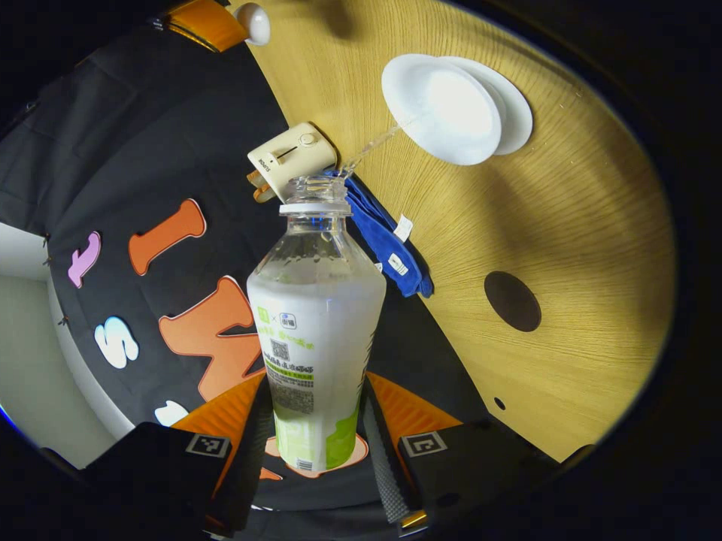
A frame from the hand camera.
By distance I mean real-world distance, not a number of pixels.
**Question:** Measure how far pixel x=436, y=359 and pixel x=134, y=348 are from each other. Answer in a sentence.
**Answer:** The Euclidean distance from pixel x=436, y=359 to pixel x=134, y=348 measures 91 cm.

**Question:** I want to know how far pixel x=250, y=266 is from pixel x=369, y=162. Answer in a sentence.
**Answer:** Pixel x=250, y=266 and pixel x=369, y=162 sit about 38 cm from each other.

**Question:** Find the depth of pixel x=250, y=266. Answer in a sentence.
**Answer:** Pixel x=250, y=266 lies at roughly 53 cm from the camera.

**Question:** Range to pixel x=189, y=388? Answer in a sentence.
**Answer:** In camera coordinates, pixel x=189, y=388 has a depth of 48 cm.

